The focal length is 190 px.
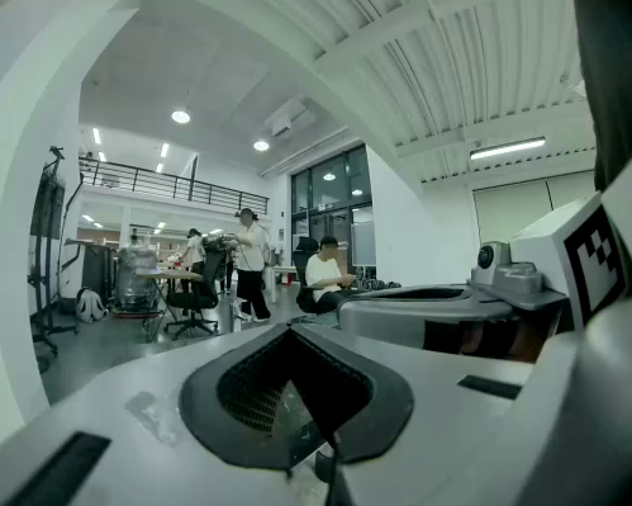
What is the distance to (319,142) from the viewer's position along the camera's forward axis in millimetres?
5777

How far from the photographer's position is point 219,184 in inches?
256.97

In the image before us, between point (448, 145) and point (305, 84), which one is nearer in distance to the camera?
point (305, 84)

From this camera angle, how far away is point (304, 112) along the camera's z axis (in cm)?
475.6

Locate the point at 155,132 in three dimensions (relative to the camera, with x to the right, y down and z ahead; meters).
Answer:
(-5.334, -4.000, 4.248)

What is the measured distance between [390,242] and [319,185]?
136.09 inches

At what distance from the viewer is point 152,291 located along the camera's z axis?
220.7cm

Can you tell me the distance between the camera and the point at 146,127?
396.1 centimetres

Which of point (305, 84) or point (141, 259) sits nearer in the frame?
point (305, 84)

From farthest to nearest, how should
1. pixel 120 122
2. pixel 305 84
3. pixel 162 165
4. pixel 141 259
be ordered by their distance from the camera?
1. pixel 162 165
2. pixel 120 122
3. pixel 141 259
4. pixel 305 84

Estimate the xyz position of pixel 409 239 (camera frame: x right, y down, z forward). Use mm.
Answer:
(2191, -289, 4336)

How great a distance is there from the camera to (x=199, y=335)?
191.0cm

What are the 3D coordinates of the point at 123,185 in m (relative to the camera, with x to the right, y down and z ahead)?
(-6.039, -1.995, 3.962)

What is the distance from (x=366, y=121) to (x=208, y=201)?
20.807ft

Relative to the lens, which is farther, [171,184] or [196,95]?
[171,184]

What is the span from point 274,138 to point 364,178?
12.037 ft

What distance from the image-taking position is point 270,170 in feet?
23.846

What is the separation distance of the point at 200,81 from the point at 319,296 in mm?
5975

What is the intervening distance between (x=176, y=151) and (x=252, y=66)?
4.918 meters

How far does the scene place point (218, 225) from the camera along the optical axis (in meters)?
6.467

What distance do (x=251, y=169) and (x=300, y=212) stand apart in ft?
9.862

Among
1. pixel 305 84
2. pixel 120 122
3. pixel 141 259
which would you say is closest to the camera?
pixel 305 84

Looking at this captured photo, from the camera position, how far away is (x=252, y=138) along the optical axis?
611.5 centimetres
